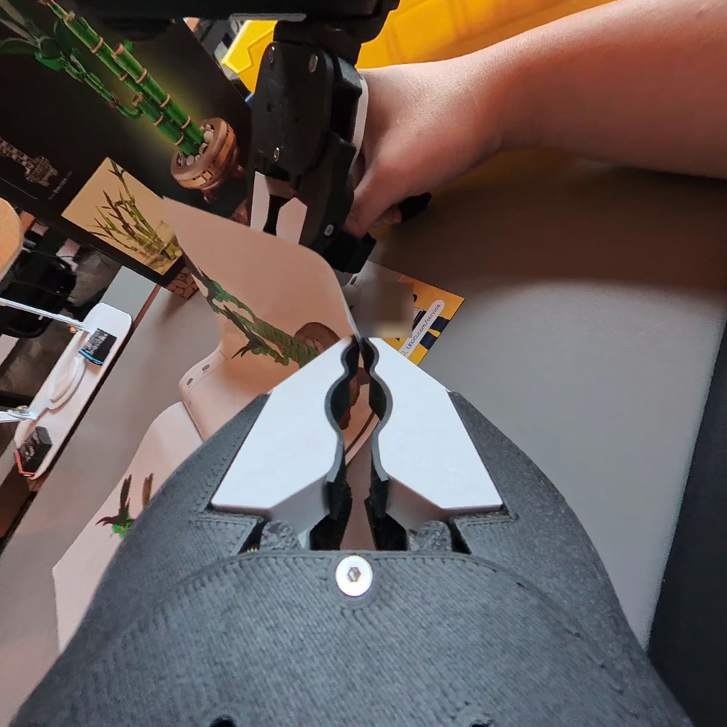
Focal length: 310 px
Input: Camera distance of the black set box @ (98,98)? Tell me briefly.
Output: I'd estimate 22.6 centimeters.
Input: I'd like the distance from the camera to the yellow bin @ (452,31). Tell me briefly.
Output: Approximately 18.6 centimeters.
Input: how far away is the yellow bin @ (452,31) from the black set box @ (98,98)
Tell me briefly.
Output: About 25.4 centimeters apart.
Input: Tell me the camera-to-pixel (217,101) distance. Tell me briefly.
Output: Pixel (217,101) sits about 26.2 centimeters away.
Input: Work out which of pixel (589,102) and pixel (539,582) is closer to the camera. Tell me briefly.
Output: pixel (539,582)
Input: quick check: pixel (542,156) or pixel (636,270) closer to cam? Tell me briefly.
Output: The nearer one is pixel (636,270).
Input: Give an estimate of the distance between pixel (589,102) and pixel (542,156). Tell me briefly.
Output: Roughly 6.4 centimeters in a straight line.
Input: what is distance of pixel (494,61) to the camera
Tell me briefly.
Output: Its depth is about 14.4 centimeters.
